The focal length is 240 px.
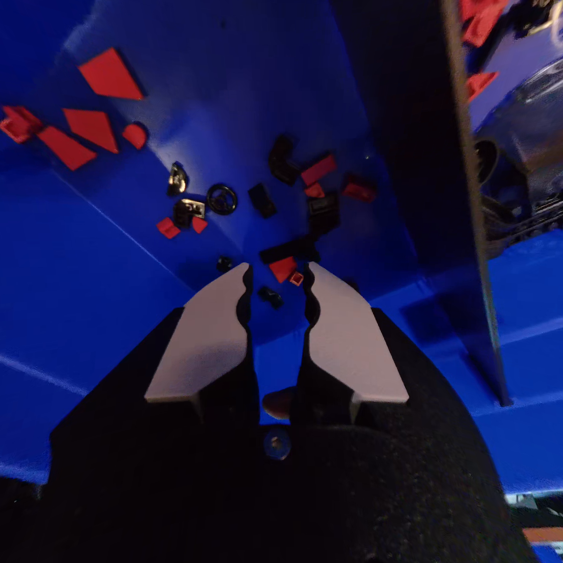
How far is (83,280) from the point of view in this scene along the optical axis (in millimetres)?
104

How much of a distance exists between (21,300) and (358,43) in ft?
0.47

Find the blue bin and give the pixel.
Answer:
(91, 304)

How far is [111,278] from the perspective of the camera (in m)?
0.12

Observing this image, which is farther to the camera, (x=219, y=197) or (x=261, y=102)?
(x=219, y=197)

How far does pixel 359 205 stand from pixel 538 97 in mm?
75

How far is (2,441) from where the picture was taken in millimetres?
71

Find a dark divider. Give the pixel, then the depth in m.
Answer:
(466,182), 0.046 m

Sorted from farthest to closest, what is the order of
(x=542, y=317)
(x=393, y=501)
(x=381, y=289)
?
(x=381, y=289)
(x=542, y=317)
(x=393, y=501)

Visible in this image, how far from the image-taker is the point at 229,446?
0.05m

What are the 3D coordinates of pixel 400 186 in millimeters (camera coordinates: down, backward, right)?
(-40, -99, 50)

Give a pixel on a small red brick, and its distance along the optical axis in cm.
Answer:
(296, 279), 15.1 cm

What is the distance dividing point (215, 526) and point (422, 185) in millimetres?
94

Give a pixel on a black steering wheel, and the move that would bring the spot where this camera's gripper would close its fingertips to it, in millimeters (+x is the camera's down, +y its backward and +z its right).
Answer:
(221, 199), offset (-32, 26, -28)

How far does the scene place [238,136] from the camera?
10.3 cm

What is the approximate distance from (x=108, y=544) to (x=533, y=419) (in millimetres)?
136

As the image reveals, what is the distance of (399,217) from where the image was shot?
0.12 meters

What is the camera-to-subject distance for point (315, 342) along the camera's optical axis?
3.09 inches

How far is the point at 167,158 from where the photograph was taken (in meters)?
0.11

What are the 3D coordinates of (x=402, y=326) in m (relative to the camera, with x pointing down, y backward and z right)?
(0.026, -0.138, 0.071)

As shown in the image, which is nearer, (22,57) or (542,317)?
(22,57)
